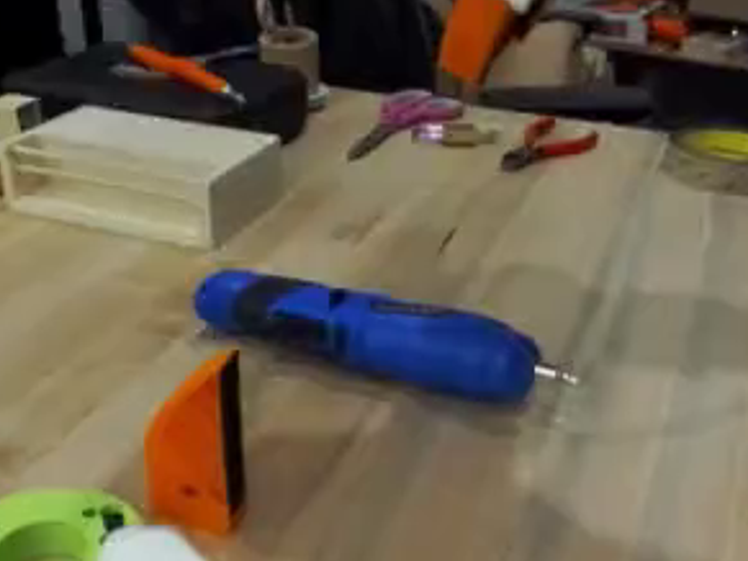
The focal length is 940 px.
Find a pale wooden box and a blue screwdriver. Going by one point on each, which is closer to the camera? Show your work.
Pale wooden box: pixel (132, 173), depth ≈ 68.3 cm
Blue screwdriver: pixel (371, 338), depth ≈ 51.0 cm
Compare the depths: 51.0 < 68.3
Closer to the camera: blue screwdriver
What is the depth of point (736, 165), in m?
0.778
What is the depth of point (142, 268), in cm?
64.6
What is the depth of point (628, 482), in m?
0.458
